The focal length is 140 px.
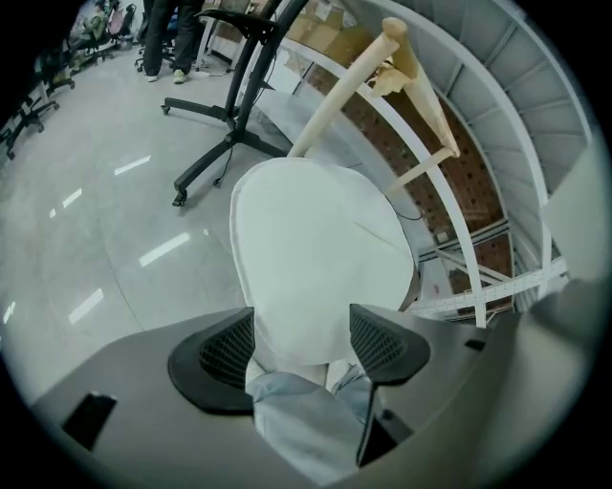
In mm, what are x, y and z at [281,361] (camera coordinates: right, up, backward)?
(-81, -428, -413)

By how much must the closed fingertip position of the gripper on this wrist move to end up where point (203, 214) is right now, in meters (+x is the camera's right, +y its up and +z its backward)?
(-0.409, 0.155, -0.386)

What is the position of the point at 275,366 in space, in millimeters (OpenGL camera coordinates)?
(-100, -440, -400)

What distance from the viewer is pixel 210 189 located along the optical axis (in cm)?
54.1

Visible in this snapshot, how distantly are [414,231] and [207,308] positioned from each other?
1.468 m

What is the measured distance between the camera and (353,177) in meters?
0.276

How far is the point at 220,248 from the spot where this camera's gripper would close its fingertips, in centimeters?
50.0

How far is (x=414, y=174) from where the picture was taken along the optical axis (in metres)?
0.342

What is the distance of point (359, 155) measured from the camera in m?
1.060

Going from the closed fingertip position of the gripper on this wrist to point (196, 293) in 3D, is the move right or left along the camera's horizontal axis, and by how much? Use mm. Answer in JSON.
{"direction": "left", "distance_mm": 373}

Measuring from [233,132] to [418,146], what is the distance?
0.790 m

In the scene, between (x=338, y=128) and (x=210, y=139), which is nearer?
(x=210, y=139)

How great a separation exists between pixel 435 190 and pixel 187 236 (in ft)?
5.216

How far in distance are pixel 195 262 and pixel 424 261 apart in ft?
5.054

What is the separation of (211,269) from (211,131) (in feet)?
2.577

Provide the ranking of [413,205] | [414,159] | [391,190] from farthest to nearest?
[413,205] > [414,159] > [391,190]

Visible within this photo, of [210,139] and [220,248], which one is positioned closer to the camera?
[220,248]

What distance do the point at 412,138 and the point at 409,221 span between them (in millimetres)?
846

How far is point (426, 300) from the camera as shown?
28.20 inches

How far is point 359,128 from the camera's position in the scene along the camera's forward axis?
3.197 ft

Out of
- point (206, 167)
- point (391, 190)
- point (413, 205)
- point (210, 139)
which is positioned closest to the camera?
point (391, 190)

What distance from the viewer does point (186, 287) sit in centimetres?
39.1

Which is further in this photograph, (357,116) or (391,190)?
(357,116)

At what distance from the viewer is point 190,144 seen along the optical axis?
0.542 m

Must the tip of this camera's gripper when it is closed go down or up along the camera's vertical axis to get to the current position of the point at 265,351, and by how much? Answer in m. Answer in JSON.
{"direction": "down", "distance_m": 0.328}

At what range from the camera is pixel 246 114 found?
49.2cm

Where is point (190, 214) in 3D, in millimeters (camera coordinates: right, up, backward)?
(-443, 100, -470)
